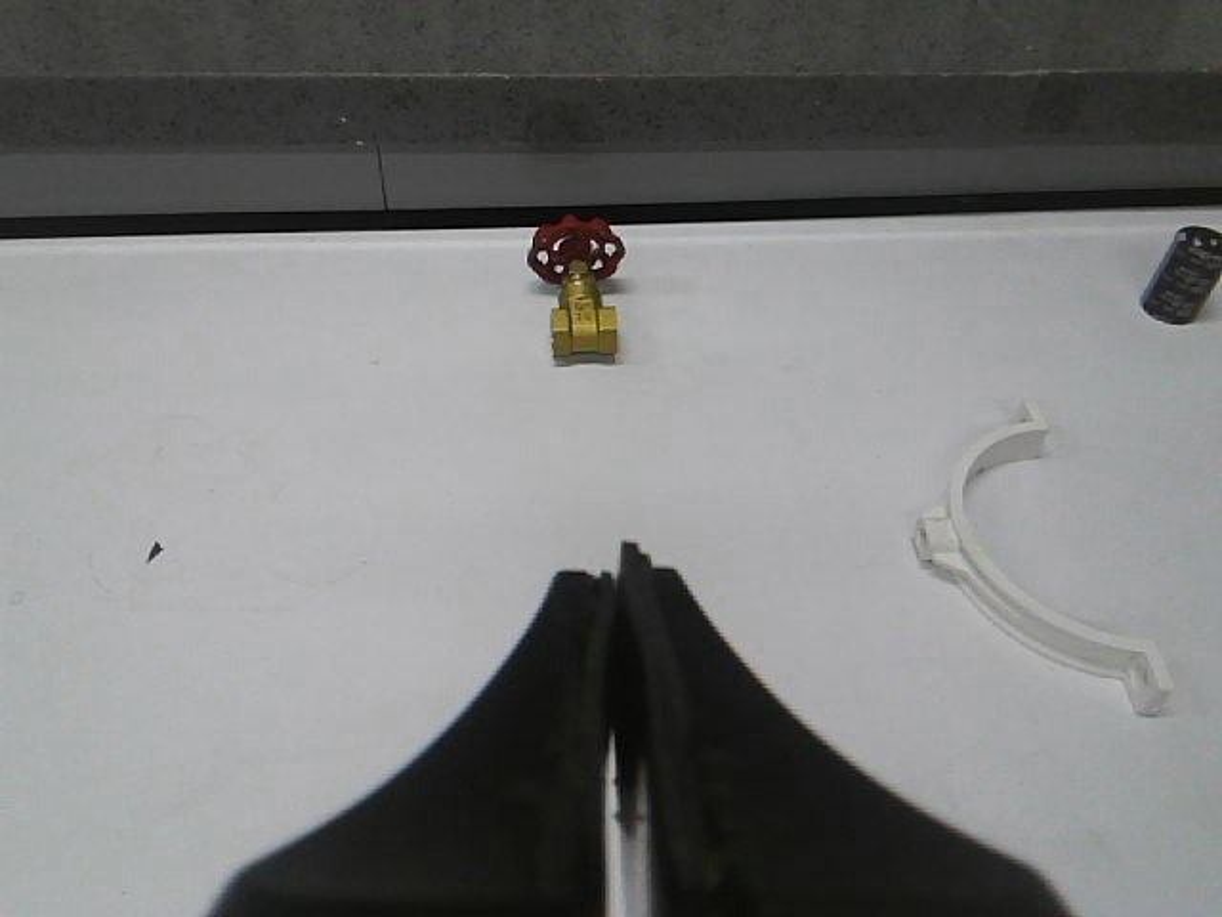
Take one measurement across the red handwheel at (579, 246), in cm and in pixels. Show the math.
Actual size: about 5.0 cm
Edges: (530, 253), (621, 242)
Apparent size = sqrt((621 - 530)^2 + (253 - 242)^2) = 92 px
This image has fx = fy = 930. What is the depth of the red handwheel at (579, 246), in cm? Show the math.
Depth = focal length * actual size / apparent size = 930 * 5.0 / 92 = 50.5 cm
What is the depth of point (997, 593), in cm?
37.9
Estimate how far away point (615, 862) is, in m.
0.239
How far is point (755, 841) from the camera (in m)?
0.063
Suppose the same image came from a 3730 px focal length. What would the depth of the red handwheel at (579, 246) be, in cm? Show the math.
Depth = focal length * actual size / apparent size = 3730 * 5.0 / 92 = 202.7 cm
